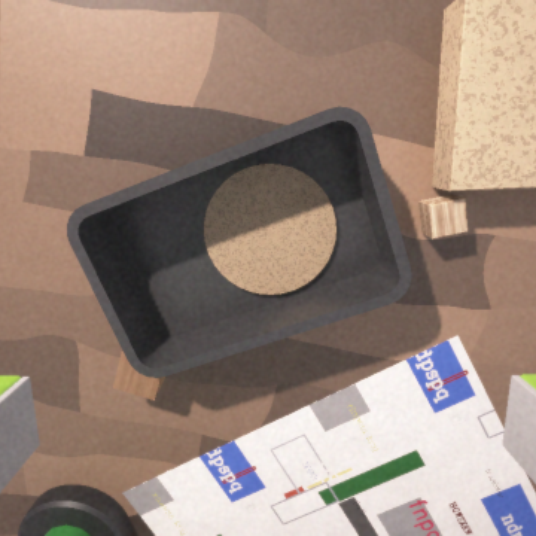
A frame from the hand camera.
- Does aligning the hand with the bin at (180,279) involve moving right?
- No.
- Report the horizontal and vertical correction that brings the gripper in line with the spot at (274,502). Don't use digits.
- Right: one centimetre and down: twenty-two centimetres.
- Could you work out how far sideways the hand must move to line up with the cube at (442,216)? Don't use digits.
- Right: eleven centimetres.
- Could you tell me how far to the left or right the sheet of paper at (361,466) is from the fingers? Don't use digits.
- Right: eight centimetres.
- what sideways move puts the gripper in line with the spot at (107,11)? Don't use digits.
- Left: ten centimetres.
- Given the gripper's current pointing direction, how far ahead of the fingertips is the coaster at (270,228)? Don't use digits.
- Twenty centimetres.
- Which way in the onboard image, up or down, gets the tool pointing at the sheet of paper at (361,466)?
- Down.
